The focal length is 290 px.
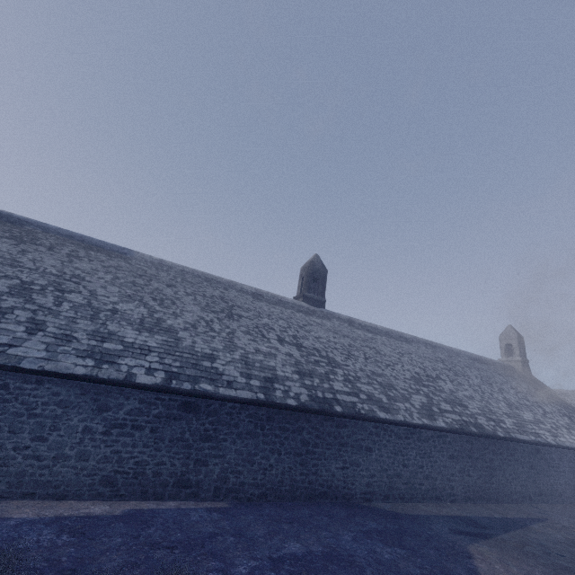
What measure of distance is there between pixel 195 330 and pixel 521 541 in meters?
13.0

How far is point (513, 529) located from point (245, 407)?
408 inches

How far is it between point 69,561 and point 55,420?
351 cm

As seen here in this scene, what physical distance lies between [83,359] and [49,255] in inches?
246

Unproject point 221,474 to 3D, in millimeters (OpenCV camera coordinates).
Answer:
(-1986, 5635, 8648)

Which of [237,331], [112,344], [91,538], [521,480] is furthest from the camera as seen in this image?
[521,480]

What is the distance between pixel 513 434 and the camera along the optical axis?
596 inches

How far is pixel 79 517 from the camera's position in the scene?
20.8ft

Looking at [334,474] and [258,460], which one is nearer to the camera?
[258,460]

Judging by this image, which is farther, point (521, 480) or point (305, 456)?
point (521, 480)

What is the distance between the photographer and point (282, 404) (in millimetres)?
9836

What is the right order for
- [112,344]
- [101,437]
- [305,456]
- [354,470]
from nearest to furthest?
[101,437], [112,344], [305,456], [354,470]

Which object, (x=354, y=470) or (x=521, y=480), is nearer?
(x=354, y=470)

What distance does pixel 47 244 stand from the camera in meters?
12.3

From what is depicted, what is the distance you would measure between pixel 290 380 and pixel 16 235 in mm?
12724

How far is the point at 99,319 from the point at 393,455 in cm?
1216

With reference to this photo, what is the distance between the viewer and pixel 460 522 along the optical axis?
995 cm

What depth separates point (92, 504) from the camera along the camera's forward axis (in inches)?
277

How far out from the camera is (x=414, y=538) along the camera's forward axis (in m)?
8.02

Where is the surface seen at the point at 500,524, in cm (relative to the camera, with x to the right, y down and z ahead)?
(775, 860, 1045)

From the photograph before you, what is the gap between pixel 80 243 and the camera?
44.8ft

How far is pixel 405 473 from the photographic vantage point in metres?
11.5

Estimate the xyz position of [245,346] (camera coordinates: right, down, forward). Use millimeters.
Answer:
(-1730, 2437, 11906)
